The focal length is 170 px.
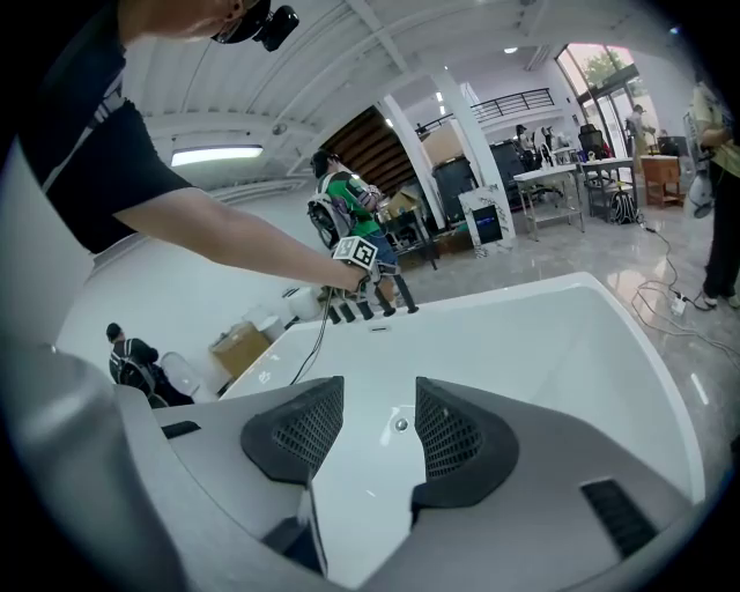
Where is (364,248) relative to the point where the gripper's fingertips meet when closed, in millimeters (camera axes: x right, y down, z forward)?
(-22, -168, 306)

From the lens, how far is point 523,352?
14.33 inches

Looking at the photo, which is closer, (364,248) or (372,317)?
(364,248)

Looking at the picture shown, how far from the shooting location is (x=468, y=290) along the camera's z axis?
1583mm

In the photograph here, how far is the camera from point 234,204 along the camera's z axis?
8.252ft

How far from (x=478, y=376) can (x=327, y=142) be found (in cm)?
406.1

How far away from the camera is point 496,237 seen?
1815 mm

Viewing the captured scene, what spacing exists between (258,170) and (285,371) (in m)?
3.676

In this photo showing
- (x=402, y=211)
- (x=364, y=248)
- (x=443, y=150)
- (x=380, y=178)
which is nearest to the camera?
(x=364, y=248)

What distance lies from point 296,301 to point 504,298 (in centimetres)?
309.0

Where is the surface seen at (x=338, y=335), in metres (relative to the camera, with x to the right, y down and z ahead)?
(-0.180, 0.187, 0.793)

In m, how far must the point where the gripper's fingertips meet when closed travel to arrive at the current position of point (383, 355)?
0.574

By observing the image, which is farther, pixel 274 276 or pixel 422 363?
pixel 274 276

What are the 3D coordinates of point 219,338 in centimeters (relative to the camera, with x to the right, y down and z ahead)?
(-215.8, 58.0, 188.5)

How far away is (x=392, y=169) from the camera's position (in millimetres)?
3634

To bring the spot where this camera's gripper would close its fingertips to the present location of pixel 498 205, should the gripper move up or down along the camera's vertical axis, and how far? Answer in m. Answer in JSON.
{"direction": "up", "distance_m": 1.080}

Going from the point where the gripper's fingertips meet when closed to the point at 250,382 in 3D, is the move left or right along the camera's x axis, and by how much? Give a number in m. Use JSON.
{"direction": "left", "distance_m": 0.700}

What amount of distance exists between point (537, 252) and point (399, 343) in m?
2.010

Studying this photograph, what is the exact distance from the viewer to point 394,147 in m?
3.025

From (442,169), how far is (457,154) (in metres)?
1.301

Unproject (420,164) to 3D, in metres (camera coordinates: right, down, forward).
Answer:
(0.686, -2.074, 2.348)

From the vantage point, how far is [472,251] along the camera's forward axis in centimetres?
230.7

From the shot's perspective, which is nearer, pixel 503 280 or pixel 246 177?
pixel 503 280

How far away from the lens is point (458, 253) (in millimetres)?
2457

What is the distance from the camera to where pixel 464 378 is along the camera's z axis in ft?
1.553

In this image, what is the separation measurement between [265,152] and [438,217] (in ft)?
10.184

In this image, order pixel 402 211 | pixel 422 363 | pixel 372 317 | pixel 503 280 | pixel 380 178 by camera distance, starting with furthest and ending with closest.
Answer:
pixel 380 178, pixel 402 211, pixel 503 280, pixel 372 317, pixel 422 363
